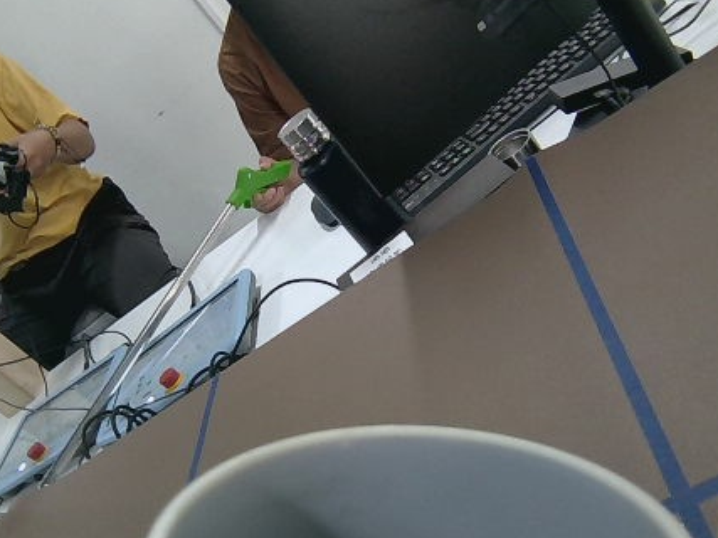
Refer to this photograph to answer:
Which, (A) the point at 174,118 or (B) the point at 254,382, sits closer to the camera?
(B) the point at 254,382

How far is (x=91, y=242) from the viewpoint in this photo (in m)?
1.89

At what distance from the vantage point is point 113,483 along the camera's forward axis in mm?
817

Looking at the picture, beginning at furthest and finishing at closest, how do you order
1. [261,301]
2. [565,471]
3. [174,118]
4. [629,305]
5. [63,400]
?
1. [174,118]
2. [63,400]
3. [261,301]
4. [629,305]
5. [565,471]

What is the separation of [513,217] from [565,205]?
2.04 inches

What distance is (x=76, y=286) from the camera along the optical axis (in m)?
1.90

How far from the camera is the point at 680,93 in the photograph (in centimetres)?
64.4

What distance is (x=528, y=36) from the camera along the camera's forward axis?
31.18 inches

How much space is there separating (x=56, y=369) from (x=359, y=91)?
48.23 inches

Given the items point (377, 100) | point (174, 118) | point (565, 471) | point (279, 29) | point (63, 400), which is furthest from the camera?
point (174, 118)

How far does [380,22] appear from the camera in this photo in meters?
0.73

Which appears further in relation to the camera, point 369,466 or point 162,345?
point 162,345

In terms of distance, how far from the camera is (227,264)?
1427mm

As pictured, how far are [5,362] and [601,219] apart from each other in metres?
1.42

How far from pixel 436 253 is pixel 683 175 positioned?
0.750ft

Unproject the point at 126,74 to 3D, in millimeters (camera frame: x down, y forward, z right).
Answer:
(-645, 2608, -773)

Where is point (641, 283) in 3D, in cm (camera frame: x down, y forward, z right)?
(1.0, 51.1, 18.4)

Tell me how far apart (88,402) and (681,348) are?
1.07 metres

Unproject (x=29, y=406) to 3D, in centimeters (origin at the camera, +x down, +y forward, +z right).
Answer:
(29.2, 163.0, -70.2)

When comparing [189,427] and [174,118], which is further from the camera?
[174,118]

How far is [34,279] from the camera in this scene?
191.3cm

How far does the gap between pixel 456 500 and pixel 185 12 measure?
2.58 metres

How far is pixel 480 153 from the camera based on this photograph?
1021mm
